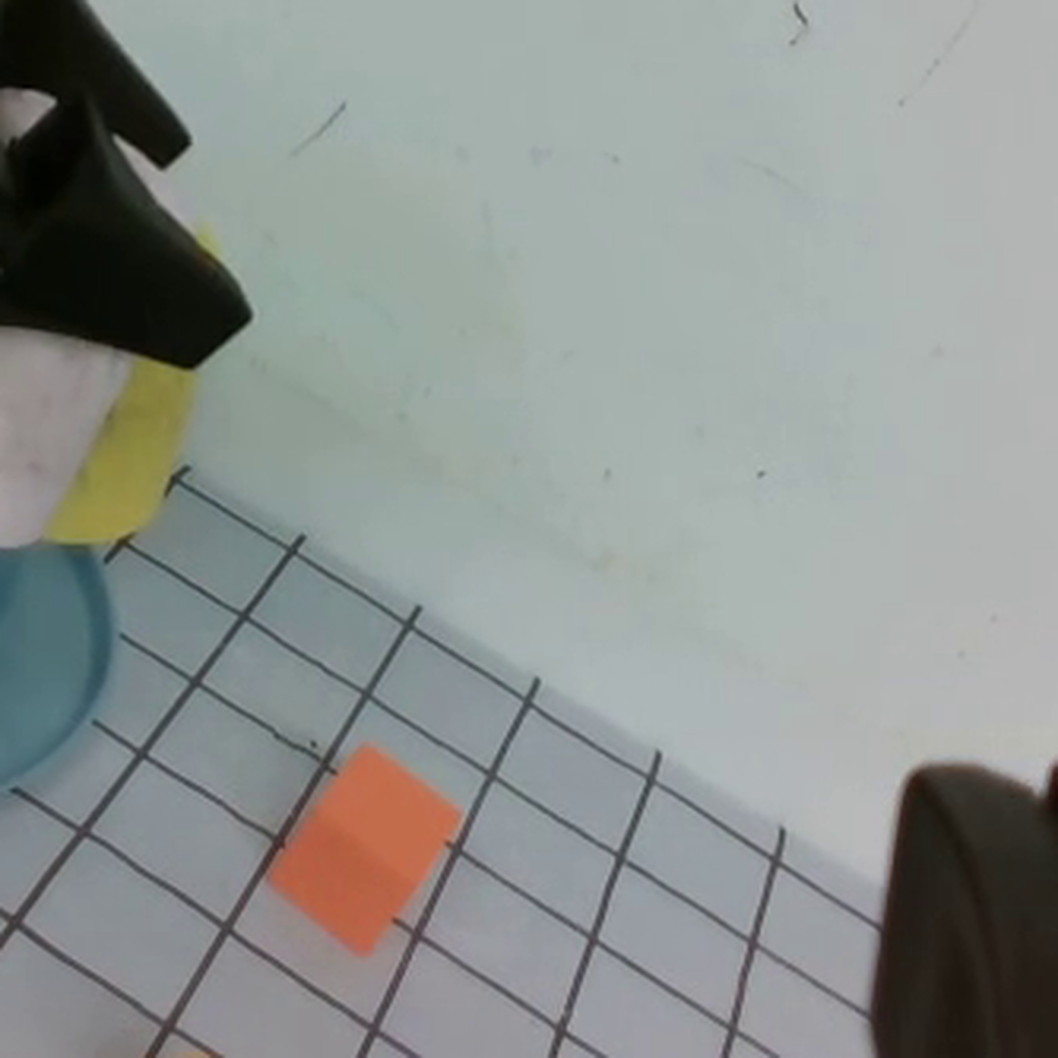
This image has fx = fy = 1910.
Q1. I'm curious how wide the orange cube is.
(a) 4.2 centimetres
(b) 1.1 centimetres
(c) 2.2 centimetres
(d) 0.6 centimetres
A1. a

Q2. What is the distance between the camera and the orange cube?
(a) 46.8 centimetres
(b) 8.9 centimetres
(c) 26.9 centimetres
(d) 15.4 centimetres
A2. a

